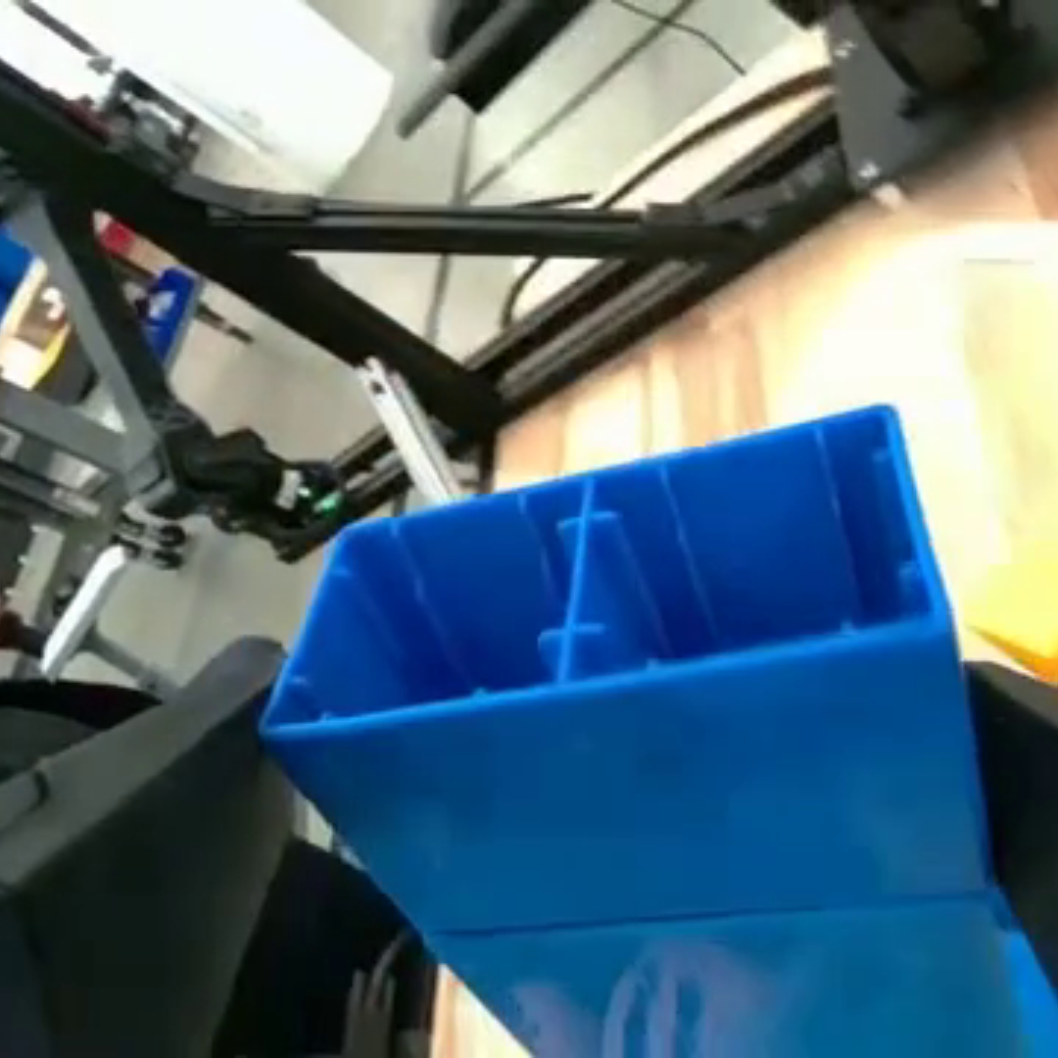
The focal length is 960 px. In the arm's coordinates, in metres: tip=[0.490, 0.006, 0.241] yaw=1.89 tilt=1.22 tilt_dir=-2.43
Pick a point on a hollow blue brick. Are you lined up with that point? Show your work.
Hollow blue brick: pixel (630, 692)
Going straight down, the gripper lands at: (634, 694)
Error right in the image ~ 0.015 m
Error up in the image ~ -0.013 m
Image right, in the arm's axes = (cos(yaw), sin(yaw)) = (cos(1.89), sin(1.89)) = (-0.314, 0.949)
Image up, in the arm's axes = (-sin(yaw), cos(yaw)) = (-0.949, -0.314)
Move = error right * image right + error up * image up = 0.015 * (-0.314, 0.949) + (-0.013) * (-0.949, -0.314) = (0.008, 0.018) m
New position = tip + move = (0.490, 0.006) + (0.008, 0.018) = (0.498, 0.024) m
Distance to move = sqrt(0.008**2 + 0.018**2) = 0.01970 m
Lined up (within 0.02 m)? 0.01970 < 0.02, so yes
